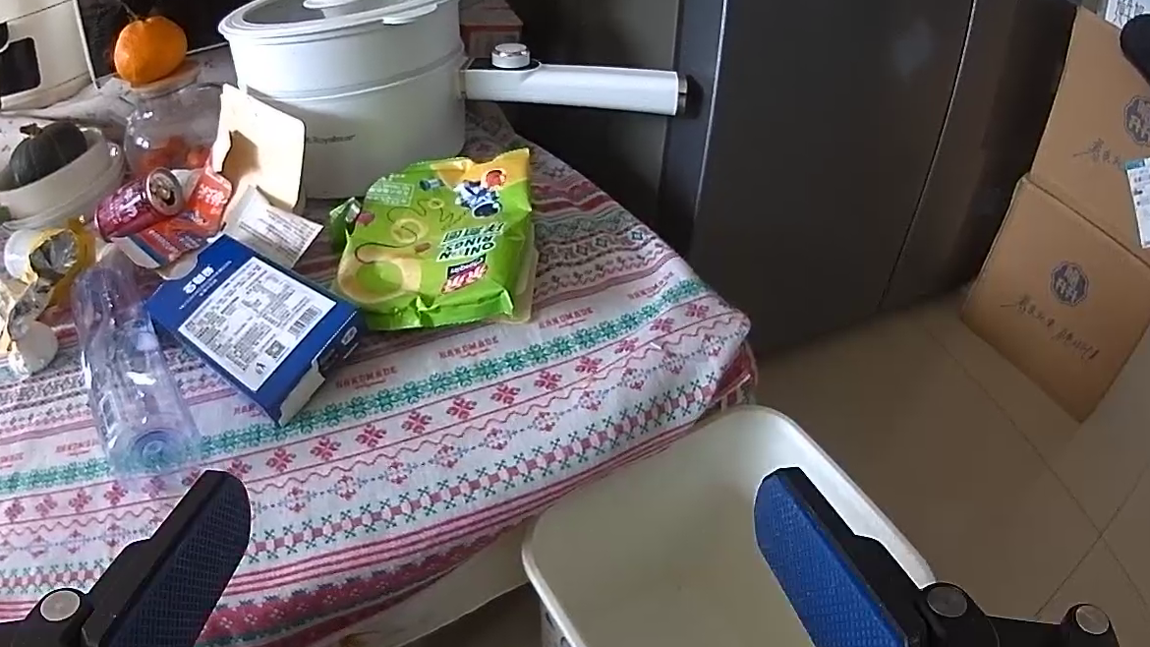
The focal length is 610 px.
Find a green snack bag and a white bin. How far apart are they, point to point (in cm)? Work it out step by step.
Green snack bag: at (443, 239), depth ≈ 45.0 cm
White bin: at (699, 622), depth ≈ 41.9 cm
Offset across the image ≈ 36.4 cm
Depth offset = 45.0 - 41.9 = 3.1 cm
Distance = sqrt(offset across the image^2 + depth offset^2) = sqrt(36.4^2 + 3.1^2) = 36.5 cm
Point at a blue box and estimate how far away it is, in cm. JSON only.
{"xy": [257, 322], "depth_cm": 37.9}
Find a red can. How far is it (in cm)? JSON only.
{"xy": [140, 199], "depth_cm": 48.0}
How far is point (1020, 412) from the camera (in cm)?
70.2
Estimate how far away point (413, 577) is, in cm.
30.0
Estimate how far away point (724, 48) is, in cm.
47.1
